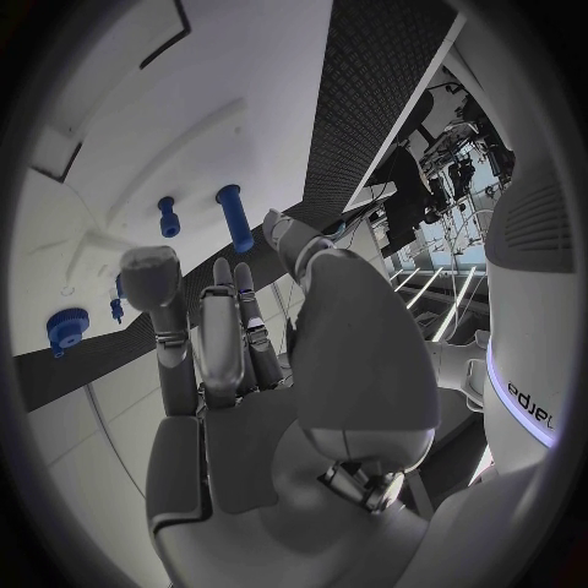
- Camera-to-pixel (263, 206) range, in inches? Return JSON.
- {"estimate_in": 7.4}
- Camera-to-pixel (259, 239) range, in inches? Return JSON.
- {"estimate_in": 11.2}
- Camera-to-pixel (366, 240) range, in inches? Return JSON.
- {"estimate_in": 50.6}
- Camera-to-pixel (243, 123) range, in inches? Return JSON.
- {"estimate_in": 3.1}
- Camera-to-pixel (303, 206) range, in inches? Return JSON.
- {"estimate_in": 10.6}
